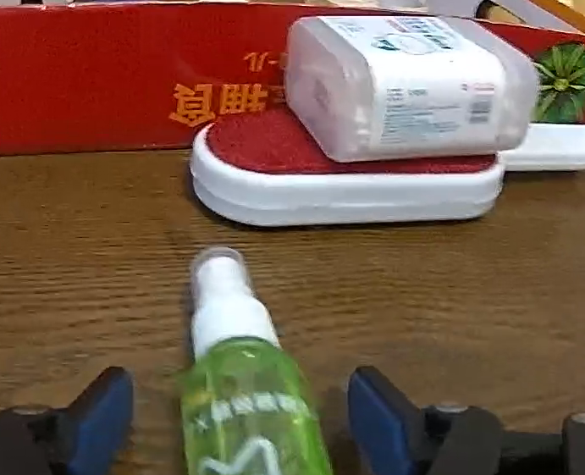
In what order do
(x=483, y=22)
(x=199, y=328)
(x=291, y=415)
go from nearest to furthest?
(x=291, y=415) < (x=199, y=328) < (x=483, y=22)

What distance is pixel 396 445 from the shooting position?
107 millimetres

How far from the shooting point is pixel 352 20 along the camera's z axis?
0.759 ft

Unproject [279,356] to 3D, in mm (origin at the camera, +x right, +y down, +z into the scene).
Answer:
(-3, 27, 141)

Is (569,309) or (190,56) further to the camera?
(190,56)

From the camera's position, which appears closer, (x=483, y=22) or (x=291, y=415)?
(x=291, y=415)

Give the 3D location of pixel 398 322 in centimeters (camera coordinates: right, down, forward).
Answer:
(3.5, 2.8, 20.5)

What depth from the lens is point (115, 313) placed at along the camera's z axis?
0.192 metres

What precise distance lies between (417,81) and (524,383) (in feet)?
0.341

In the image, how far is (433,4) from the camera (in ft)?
1.573

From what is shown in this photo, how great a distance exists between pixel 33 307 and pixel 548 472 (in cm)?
15.7

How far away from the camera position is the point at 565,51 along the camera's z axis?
0.292 meters

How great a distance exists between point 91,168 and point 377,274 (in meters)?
0.127

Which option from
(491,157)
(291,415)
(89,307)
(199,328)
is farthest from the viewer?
(491,157)

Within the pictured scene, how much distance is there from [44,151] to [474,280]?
18.7 cm

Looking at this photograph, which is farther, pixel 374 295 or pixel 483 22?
pixel 483 22

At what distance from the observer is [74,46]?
0.762ft

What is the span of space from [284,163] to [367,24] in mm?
63

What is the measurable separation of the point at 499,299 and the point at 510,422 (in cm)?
5.8

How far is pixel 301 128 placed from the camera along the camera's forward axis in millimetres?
243

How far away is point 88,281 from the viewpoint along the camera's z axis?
0.664 ft

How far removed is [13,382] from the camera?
164mm

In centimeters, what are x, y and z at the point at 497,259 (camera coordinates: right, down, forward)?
(8.1, 0.9, 24.2)
